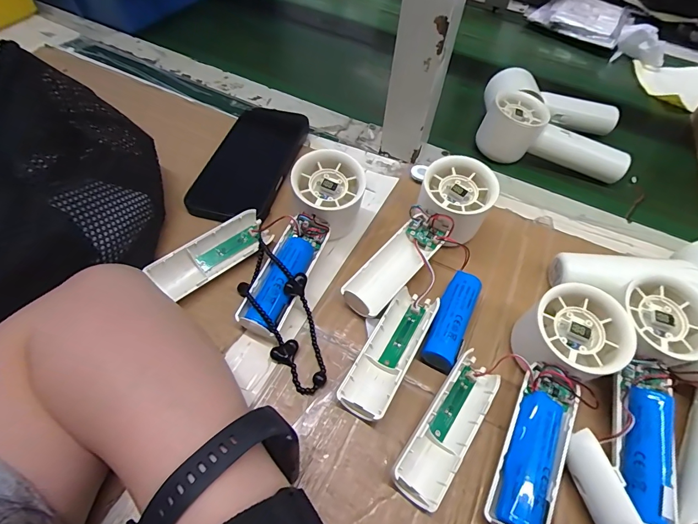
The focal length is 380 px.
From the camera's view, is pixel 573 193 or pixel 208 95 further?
pixel 208 95

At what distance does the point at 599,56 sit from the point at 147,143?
647mm

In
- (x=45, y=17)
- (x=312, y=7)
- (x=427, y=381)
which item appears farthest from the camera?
(x=312, y=7)

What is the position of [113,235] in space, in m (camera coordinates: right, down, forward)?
(-0.162, -0.018, 0.263)

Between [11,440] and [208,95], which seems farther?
[208,95]

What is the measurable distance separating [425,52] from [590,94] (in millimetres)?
464

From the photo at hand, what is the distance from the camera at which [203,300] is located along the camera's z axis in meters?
0.285

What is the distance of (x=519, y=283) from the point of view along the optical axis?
0.311 metres

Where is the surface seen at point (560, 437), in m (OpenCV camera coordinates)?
(0.125, 0.104, 0.225)

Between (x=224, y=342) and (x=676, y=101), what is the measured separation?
0.622 m

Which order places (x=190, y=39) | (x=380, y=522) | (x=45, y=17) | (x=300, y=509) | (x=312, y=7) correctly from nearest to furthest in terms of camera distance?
(x=300, y=509) → (x=380, y=522) → (x=45, y=17) → (x=190, y=39) → (x=312, y=7)

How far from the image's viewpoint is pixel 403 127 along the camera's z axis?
0.368 meters

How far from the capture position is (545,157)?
16.00 inches

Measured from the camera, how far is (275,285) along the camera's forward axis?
0.268m

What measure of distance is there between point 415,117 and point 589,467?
29.5 centimetres

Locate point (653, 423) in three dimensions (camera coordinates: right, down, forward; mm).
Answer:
(176, 94, 221)

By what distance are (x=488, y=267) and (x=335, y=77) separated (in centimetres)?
93.7

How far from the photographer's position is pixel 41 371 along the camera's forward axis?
0.588ft

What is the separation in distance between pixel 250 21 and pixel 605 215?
2.370 feet

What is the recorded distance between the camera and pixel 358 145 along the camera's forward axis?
0.409 metres

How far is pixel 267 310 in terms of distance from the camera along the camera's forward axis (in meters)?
0.265

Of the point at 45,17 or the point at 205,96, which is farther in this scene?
the point at 45,17

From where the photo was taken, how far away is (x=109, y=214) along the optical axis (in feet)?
0.856
